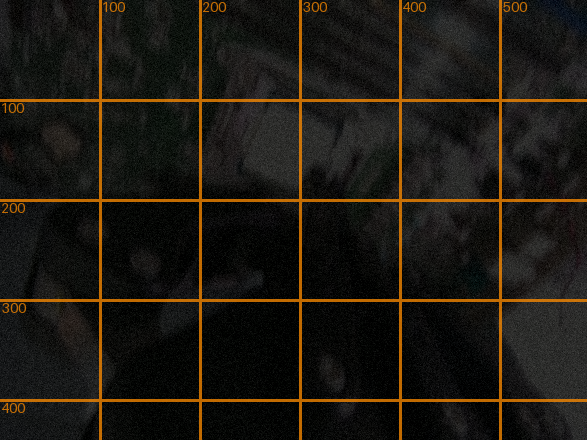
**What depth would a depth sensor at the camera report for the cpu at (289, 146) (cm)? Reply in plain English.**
It's about 19.4 cm away.

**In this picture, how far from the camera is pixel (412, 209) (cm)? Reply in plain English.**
I'd say 22.4 cm.

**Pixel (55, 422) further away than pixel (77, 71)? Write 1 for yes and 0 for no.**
0

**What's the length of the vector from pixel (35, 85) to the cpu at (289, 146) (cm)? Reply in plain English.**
~13.5 cm

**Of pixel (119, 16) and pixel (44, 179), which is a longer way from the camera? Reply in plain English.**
The farther one is pixel (44, 179).

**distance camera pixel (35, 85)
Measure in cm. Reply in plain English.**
That's 18.6 cm.

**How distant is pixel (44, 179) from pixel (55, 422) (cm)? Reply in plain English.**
About 14.2 cm.

